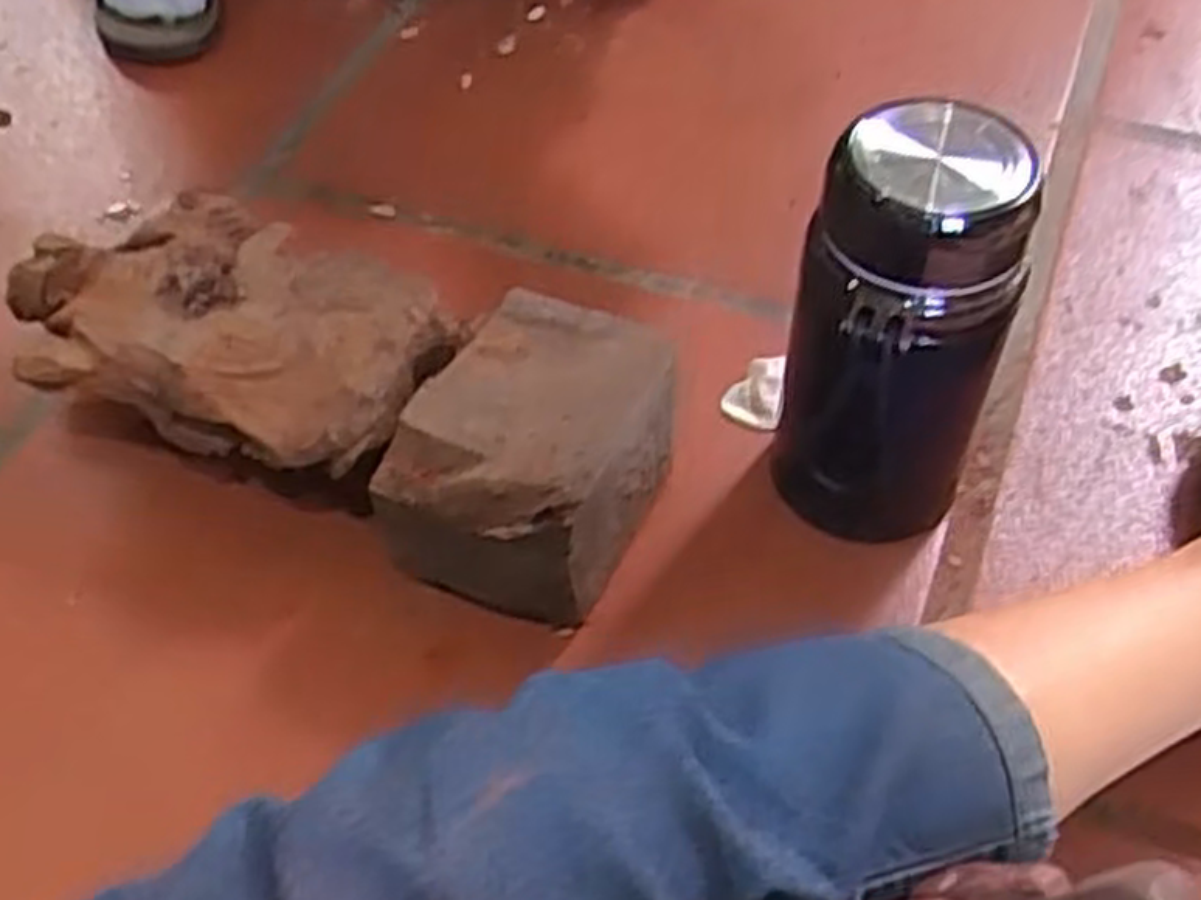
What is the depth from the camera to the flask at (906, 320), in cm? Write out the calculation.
Edges: (948, 98), (859, 542)
True span across the view ≈ 21.0 cm
Span in the image = √((948 - 859)² + (542 - 98)²) = 453 px
Focal length ≈ 1210 px
Depth = focal length · true span / span in the image = 1210 · 21.0 / 453 = 56.1 cm
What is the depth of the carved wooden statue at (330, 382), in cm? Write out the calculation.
Edges: (8, 271), (659, 490)
True span across the view ≈ 37.0 cm
Span in the image = √((659 - 8)² + (490 - 271)²) = 687 px
Depth = focal length · true span / span in the image = 1210 · 37.0 / 687 = 65.2 cm
